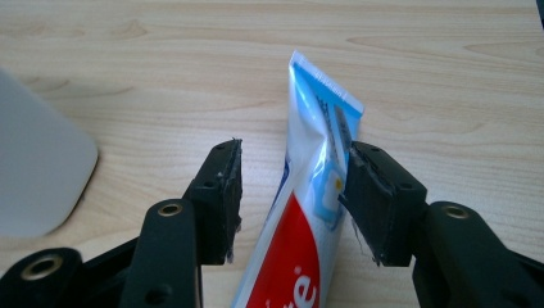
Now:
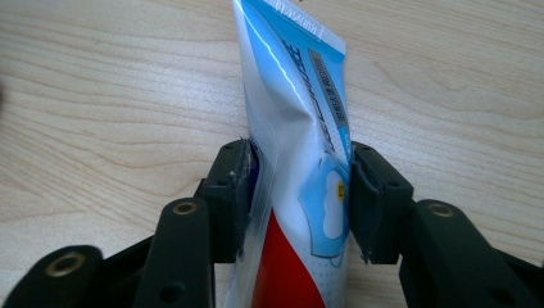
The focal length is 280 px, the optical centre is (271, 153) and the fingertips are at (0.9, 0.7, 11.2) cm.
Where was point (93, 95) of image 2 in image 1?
[156, 151]
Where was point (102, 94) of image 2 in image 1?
[161, 150]
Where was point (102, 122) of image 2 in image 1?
[161, 167]
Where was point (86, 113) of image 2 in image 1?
[151, 163]
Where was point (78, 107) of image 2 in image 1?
[146, 159]
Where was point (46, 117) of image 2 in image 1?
[126, 168]
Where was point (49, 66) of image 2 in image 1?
[128, 136]
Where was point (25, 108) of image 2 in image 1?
[112, 163]
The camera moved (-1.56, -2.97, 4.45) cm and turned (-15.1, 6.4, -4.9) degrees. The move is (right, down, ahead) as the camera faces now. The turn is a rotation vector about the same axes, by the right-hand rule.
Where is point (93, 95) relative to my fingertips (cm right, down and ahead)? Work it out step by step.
Match in image 1: (156, 151)
Lens distortion: small
Without the rotation = (156, 151) rotated by (15.1, -6.4, 4.9) degrees = (115, 61)
Shift in y = 61 − 95 = -34 px
Pixels from centre = 61 − 153 = -92 px
Depth = (focal length × move down − pixels from centre × move ahead) / shift = (280 × (-2.97) − (-92) × 4.45) / (-34) = (-831.6 − (-409.4)) / (-34) = -422.2 / (-34) = 12.4 cm
Right of the camera = (x − centre x) × depth / focal length = (93 − 271) × 12.4 / 280 = -7.9 cm
Down from the camera = (y − centre y) × depth / focal length = (95 − 153) × 12.4 / 280 = -2.6 cm
Offset = (right, down, depth) − fingertips = (-7.9, -2.6, 12.4) − (0.9, 0.7, 11.2) = (-8.8, -3.3, 1.2) cm
Is that point where the fingertips would close? no
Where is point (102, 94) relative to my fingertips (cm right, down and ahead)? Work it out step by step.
Match in image 1: (161, 150)
Lens distortion: small
Without the rotation = (161, 150) rotated by (15.1, -6.4, 4.9) degrees = (121, 60)
Shift in y = 60 − 94 = -34 px
Pixels from centre = 60 − 153 = -93 px
Depth = (focal length × move down − pixels from centre × move ahead) / shift = (280 × (-2.97) − (-93) × 4.45) / (-34) = (-831.6 − (-413.85)) / (-34) = -417.75 / (-34) = 12.3 cm
Right of the camera = (x − centre x) × depth / focal length = (102 − 271) × 12.3 / 280 = -7.4 cm
Down from the camera = (y − centre y) × depth / focal length = (94 − 153) × 12.3 / 280 = -2.6 cm
Offset = (right, down, depth) − fingertips = (-7.4, -2.6, 12.3) − (0.9, 0.7, 11.2) = (-8.3, -3.3, 1.1) cm
Is that point where the fingertips would close? no
